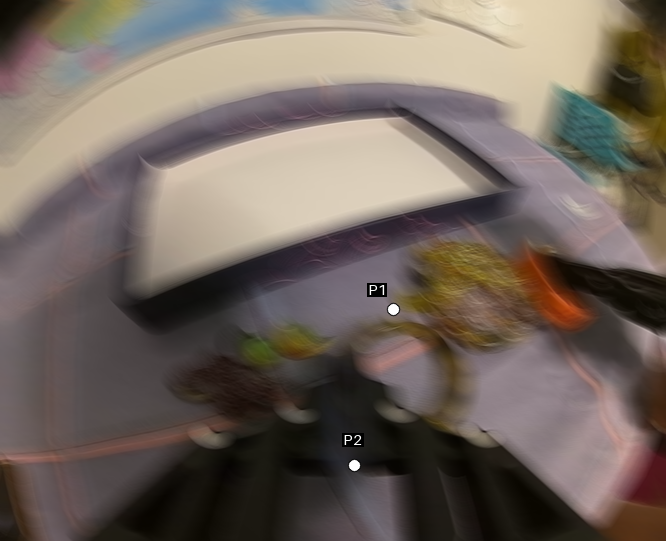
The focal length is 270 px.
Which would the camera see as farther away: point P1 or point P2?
Point P1
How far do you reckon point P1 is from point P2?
8.5 centimeters
